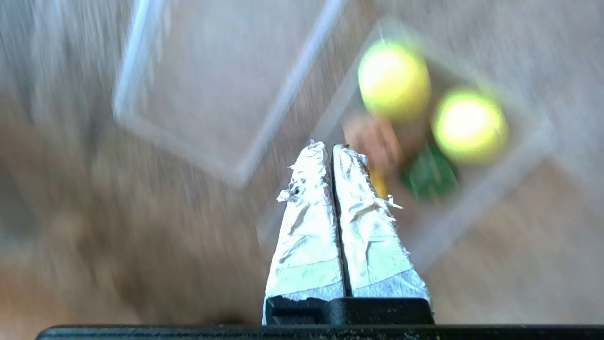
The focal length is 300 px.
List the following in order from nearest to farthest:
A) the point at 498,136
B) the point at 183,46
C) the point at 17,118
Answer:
the point at 498,136
the point at 183,46
the point at 17,118

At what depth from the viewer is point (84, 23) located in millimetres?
363

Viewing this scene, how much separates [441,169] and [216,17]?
29.9 centimetres

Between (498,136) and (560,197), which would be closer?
(498,136)

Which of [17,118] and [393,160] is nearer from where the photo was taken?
[393,160]

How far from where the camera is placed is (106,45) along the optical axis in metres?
0.37

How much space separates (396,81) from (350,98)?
0.265ft

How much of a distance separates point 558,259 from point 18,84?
30.56 inches

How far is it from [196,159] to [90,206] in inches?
8.56

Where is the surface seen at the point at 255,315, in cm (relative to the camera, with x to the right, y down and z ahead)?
(-8.6, 25.6, 54.4)

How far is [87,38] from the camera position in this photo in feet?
1.22

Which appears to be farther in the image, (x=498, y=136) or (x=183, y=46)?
(x=183, y=46)

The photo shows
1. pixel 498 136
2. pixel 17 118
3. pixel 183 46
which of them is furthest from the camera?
pixel 17 118

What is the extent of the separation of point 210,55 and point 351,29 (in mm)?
166

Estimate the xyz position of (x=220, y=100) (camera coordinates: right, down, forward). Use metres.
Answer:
(-0.103, -0.091, 0.380)

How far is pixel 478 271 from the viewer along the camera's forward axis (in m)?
0.44

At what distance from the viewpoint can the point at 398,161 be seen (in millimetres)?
327

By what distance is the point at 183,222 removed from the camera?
475mm

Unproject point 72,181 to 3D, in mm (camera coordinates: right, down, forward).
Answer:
(-360, 13, 471)

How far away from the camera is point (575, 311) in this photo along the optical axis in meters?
0.45

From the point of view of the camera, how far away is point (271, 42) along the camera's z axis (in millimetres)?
342

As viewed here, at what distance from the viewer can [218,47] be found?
1.156 feet

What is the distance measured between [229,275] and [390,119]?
0.37 m
